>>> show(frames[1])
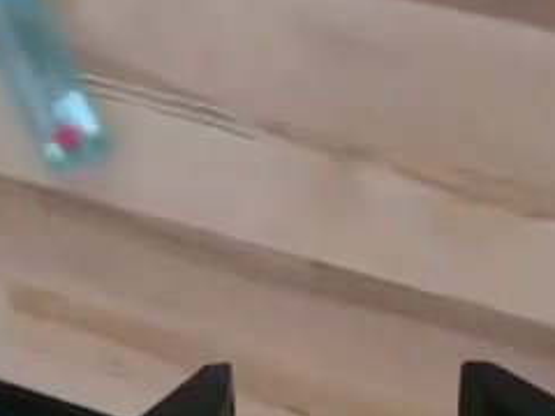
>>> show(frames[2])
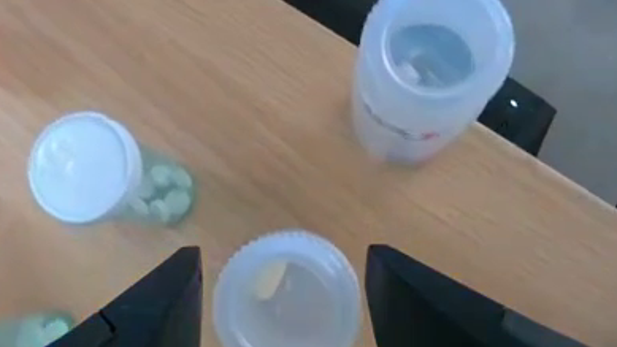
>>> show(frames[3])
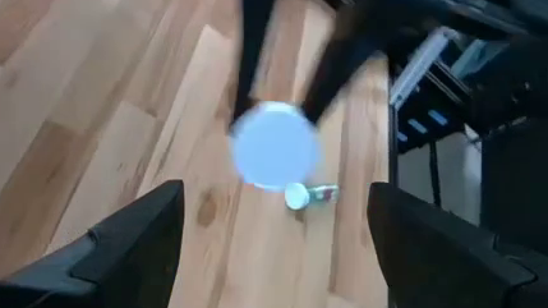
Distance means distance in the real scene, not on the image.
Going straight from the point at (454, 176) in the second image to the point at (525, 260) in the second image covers 3.2 cm.
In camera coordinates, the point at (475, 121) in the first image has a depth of 22.0 cm.
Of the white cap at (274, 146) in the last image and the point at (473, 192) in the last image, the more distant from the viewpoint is the point at (473, 192) in the last image.
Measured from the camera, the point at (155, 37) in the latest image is 39.7 cm away.
